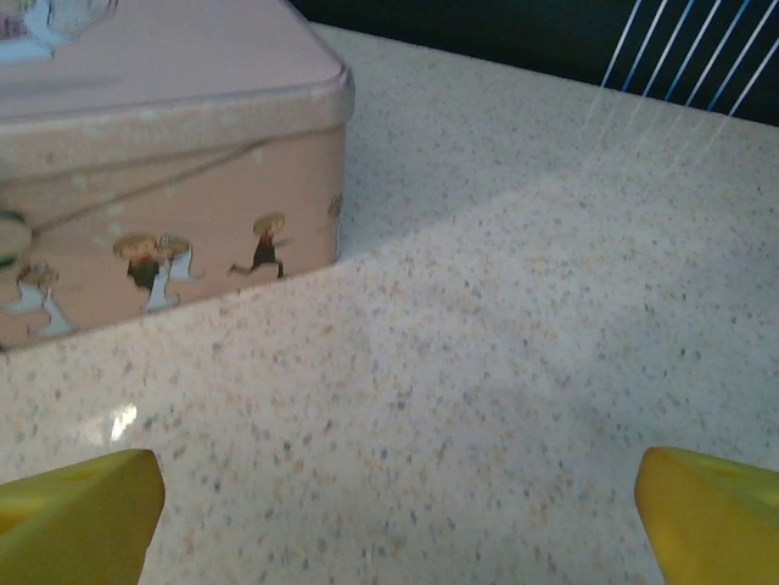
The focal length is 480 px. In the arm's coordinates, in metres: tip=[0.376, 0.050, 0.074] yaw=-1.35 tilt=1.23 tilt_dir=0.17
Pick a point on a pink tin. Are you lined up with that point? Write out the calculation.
Pink tin: at (172, 128)
Going straight down, the gripper lands at: (368, 568)
Gap right in the picture ≈ -0.069 m
Gap up in the picture ≈ 0.093 m
Picture right, in the arm's axes = (cos(yaw), sin(yaw)) = (cos(-1.35), sin(-1.35)) = (0.219, -0.976)
Picture up, in the arm's axes = (-sin(yaw), cos(yaw)) = (0.976, 0.219)
Move = gap right · picture right + gap up · picture up = -0.069 · (0.219, -0.976) + 0.093 · (0.976, 0.219) = (0.076, 0.088) m
New position = tip + move = (0.376, 0.050) + (0.076, 0.088) = (0.452, 0.138) m
Distance to move = √(0.076² + 0.088²) = 0.116 m
Lined up (within 0.02 m)? 0.116 ≥ 0.02, so no
